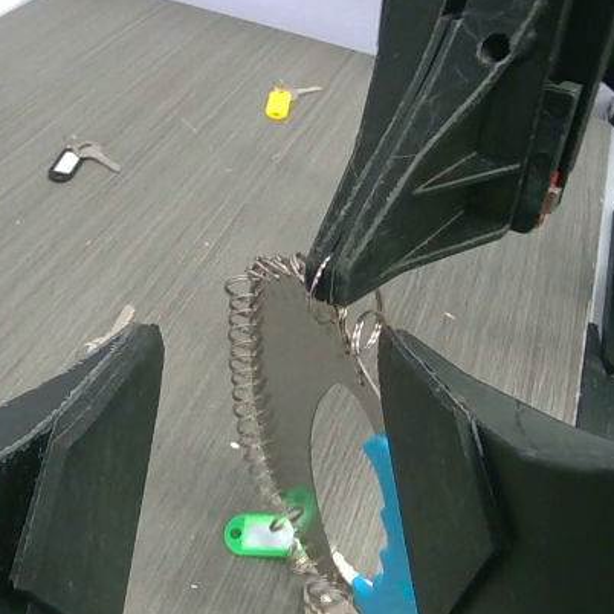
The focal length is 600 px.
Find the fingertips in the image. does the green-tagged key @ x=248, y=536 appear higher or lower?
lower
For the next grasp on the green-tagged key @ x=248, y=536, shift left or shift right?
left
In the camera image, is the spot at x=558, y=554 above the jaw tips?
no
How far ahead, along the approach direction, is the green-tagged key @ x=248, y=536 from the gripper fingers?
1.1cm
